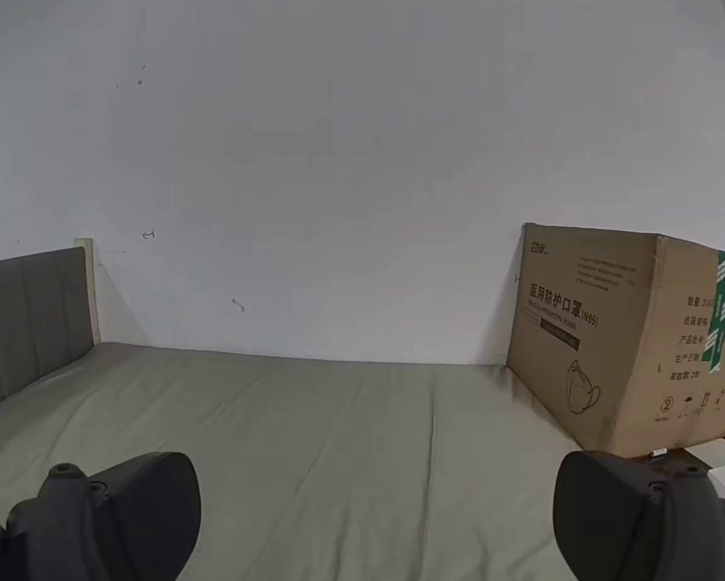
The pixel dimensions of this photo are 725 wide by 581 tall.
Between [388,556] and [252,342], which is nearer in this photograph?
[388,556]

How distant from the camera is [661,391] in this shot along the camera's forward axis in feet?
1.86

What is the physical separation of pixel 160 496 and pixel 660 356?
32.03 inches

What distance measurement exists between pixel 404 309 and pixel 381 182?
40.3 cm

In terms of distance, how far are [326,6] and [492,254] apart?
0.98m

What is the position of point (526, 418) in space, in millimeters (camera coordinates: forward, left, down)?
(803, -408, 320)

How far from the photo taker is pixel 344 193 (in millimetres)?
1065

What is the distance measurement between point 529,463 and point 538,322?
473mm

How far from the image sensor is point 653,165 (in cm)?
100.9

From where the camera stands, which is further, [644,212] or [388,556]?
[644,212]

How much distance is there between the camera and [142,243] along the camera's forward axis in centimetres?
107.4

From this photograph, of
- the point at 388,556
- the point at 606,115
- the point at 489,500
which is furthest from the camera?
the point at 606,115

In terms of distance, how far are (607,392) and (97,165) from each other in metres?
1.65

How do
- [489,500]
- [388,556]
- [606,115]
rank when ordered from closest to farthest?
[388,556]
[489,500]
[606,115]

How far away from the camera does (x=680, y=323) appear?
53.8cm

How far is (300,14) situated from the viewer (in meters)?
0.94

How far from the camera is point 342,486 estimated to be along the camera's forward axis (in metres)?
0.56

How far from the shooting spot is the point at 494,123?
40.02 inches

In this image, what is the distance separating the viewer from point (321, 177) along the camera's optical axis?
105.4 centimetres

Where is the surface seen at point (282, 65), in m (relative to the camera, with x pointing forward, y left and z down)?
(0.976, 0.253, -0.704)

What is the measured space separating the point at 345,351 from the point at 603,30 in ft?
4.99

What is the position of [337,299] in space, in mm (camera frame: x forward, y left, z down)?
(1128, 79, 29)

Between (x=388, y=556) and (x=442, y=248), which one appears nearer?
(x=388, y=556)
